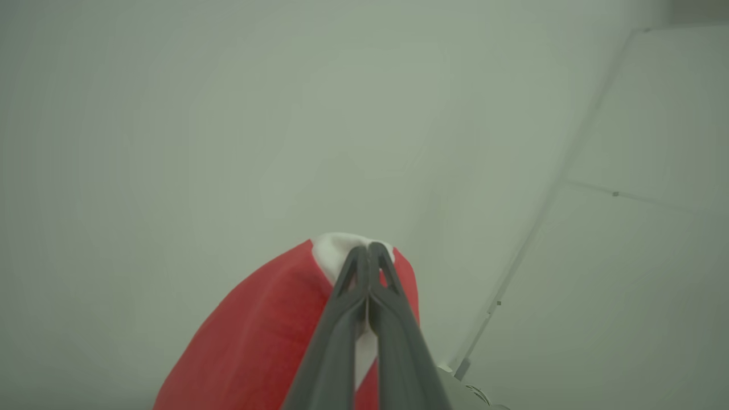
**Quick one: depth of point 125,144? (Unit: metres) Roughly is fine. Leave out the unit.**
0.35

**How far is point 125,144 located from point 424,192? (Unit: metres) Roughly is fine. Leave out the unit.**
0.53

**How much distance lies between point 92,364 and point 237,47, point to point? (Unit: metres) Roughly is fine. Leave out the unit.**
0.53

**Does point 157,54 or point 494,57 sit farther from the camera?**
point 494,57

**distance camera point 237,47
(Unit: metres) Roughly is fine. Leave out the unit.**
0.37

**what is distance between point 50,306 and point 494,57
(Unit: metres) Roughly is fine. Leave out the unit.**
0.86

